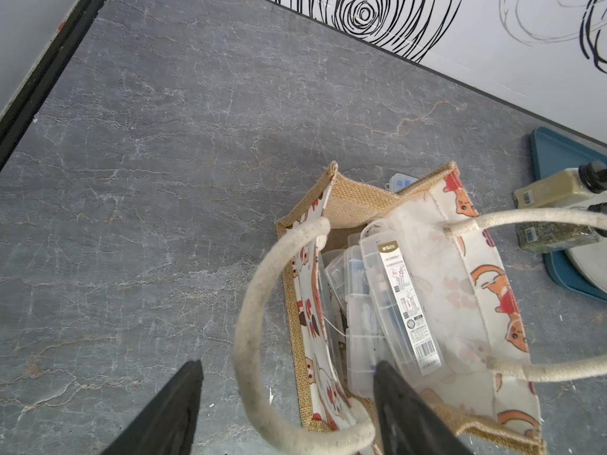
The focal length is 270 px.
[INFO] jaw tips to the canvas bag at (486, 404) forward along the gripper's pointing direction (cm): 7
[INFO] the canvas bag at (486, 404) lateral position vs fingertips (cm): 16 to the right
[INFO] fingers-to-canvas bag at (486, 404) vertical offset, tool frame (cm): 14 down
